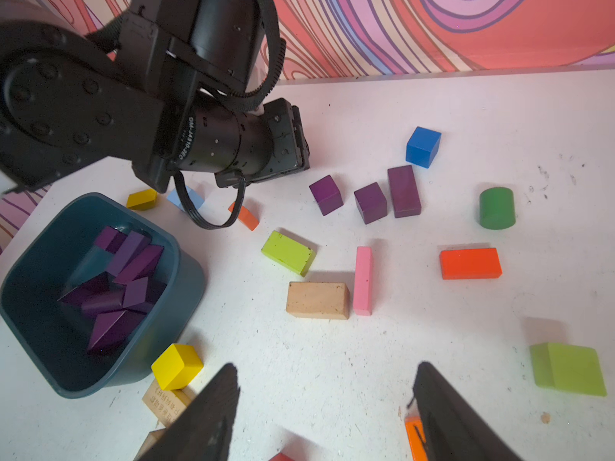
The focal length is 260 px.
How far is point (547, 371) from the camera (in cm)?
20.0
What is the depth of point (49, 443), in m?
0.293
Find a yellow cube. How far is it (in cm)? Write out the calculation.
Location: (177, 366)
Edge pixels: (162, 353), (190, 381)
Apparent span = √((190 − 162)² + (381 − 353)²) = 40 px
Real span ≈ 4.1 cm
Distance from the camera = focal length × real span / apparent span = 260 × 4.1 / 40 = 26.6 cm
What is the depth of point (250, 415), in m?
0.256
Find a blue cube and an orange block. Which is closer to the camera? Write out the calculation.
Blue cube: at (423, 143), depth ≈ 31.1 cm
Orange block: at (472, 263), depth ≈ 25.5 cm
Compare the depths: 25.5 < 31.1
Closer to the camera: orange block
